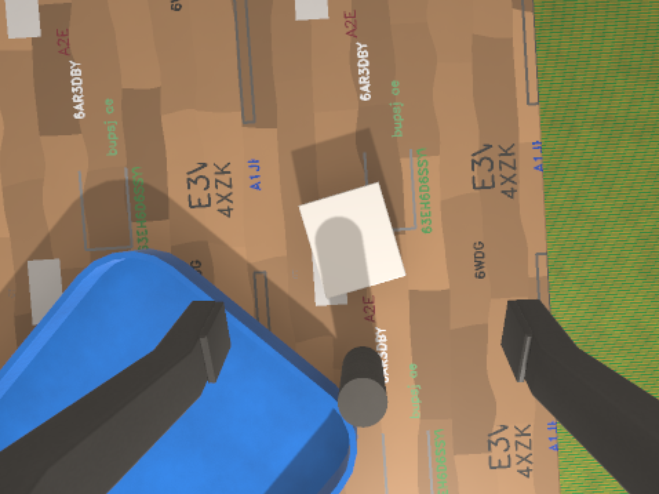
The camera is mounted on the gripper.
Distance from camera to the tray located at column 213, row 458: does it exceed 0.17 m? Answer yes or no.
yes
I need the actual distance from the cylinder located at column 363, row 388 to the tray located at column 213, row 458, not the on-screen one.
0.179 m
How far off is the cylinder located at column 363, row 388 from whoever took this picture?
0.317 m
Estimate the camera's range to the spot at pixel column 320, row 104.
0.378 m
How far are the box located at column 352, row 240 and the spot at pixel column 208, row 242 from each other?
0.131 m
